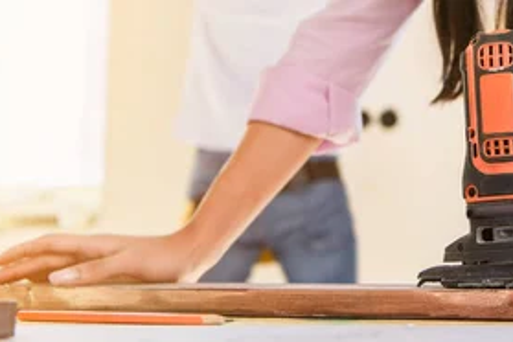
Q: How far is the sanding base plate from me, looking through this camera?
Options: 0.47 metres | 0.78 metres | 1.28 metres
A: 1.28 metres
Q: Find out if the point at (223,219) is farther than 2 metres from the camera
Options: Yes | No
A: No
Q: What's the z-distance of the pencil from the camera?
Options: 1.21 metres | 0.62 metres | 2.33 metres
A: 1.21 metres
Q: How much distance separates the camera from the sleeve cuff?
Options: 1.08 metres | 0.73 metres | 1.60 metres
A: 1.60 metres
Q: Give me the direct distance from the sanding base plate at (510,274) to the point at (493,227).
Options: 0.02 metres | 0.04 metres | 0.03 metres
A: 0.04 metres
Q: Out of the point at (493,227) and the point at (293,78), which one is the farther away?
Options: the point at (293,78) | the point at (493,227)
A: the point at (293,78)
